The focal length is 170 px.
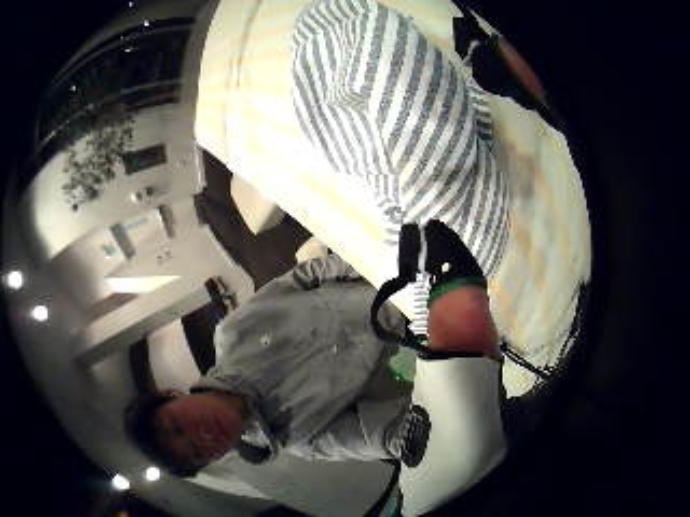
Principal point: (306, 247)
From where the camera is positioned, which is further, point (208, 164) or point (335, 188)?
point (208, 164)

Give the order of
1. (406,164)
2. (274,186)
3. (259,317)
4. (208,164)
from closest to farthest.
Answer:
(406,164) → (274,186) → (259,317) → (208,164)

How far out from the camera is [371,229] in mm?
219

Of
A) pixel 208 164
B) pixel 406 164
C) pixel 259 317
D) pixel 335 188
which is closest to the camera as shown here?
pixel 406 164

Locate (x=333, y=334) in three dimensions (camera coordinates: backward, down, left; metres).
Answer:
(-0.388, 0.222, -0.068)

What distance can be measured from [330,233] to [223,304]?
105.91 inches

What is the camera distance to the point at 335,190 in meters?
0.234

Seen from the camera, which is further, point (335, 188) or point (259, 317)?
point (259, 317)

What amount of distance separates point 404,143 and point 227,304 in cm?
285.8

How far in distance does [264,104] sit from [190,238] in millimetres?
3575

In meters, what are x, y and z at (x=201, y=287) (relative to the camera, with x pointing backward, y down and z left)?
(-2.451, 0.674, 1.739)

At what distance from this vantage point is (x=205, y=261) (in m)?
2.797

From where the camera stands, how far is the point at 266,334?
386mm

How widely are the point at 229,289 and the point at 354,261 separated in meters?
2.763

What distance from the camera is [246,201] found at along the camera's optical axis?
3.613 feet

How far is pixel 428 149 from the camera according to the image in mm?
79

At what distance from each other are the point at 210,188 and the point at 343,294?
2891 millimetres

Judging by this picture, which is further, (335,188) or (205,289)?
(205,289)

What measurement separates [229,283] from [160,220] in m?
1.755

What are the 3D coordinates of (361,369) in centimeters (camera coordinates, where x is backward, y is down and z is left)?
(-33.3, 29.6, -13.2)

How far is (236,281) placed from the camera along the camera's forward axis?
2.704 m

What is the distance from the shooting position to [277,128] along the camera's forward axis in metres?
0.255

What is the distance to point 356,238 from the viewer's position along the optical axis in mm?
243
